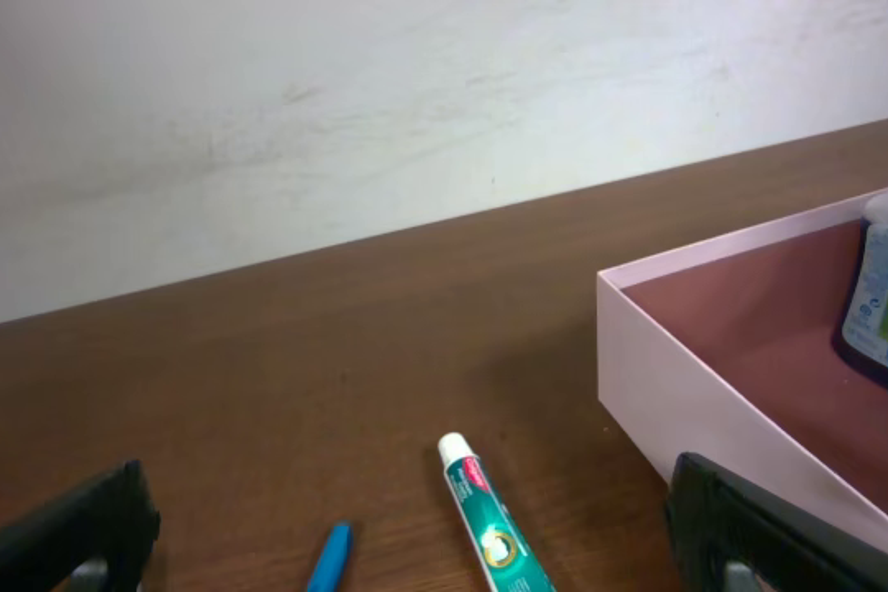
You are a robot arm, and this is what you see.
Prompt: How far does the TCP still need to travel forward to reach the level of the blue mouthwash bottle (cm)?
Response: The blue mouthwash bottle: 17.6 cm.

Prompt: How far does the TCP still need to travel forward to reach the level of the toothpaste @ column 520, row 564 (cm)?
Response: The toothpaste: 8.8 cm.

Prompt: To line the hand up with the toothpaste, how far left or right, and how far up or down (cm)?
Response: Adjust 4.7 cm right and 13.7 cm down.

